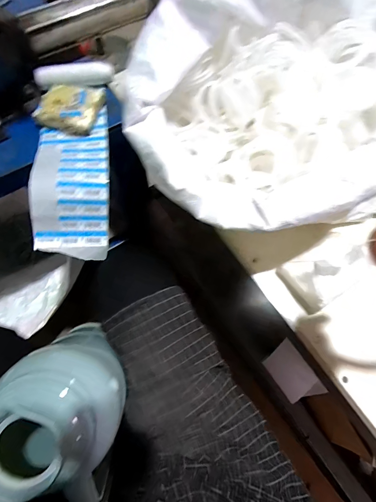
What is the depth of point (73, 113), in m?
0.509
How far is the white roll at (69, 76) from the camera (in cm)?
55.6
